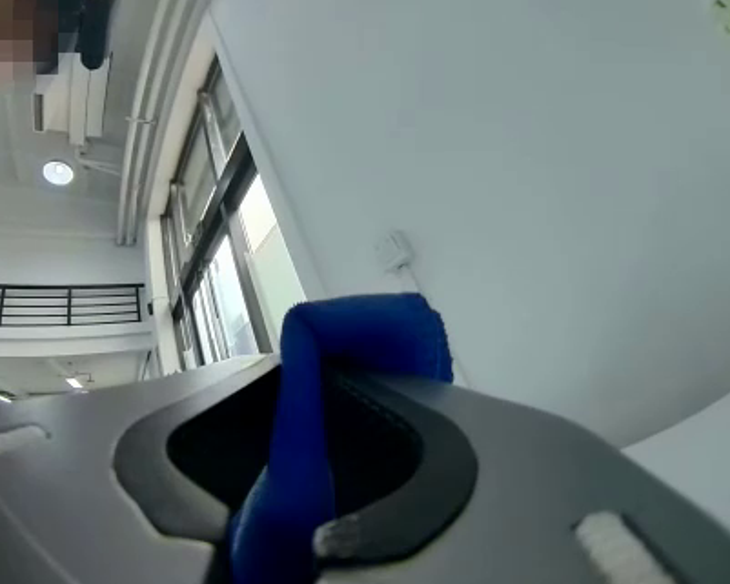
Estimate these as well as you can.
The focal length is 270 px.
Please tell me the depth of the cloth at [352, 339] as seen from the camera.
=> It's 10.1 centimeters away.
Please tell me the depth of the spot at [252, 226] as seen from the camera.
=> It's 181.0 centimeters away.
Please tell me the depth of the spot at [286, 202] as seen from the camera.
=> It's 94.7 centimeters away.
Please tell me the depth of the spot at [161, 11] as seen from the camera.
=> It's 135.4 centimeters away.
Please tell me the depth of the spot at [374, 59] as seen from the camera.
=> It's 60.8 centimeters away.
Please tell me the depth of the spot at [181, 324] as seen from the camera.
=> It's 353.5 centimeters away.
